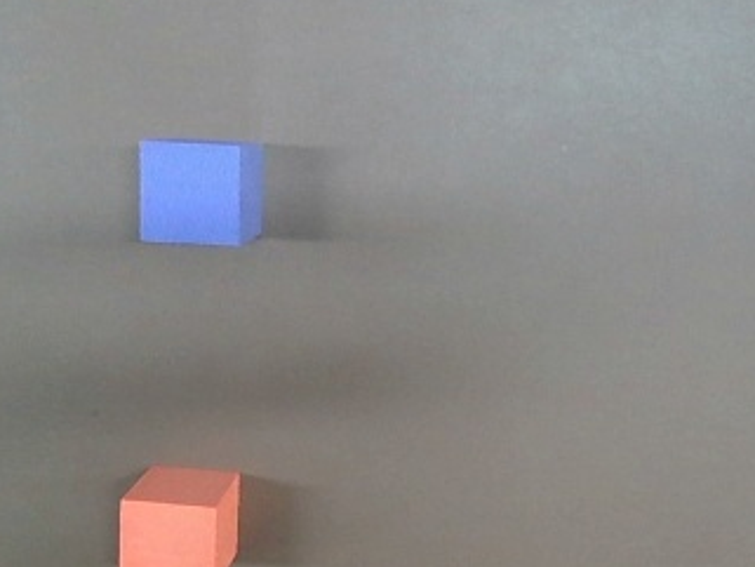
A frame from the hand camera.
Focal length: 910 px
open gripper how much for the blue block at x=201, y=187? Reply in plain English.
The blue block at x=201, y=187: about 7.1 cm.
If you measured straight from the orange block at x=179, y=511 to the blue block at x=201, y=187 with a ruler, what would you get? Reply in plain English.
Estimated: 20.5 cm.
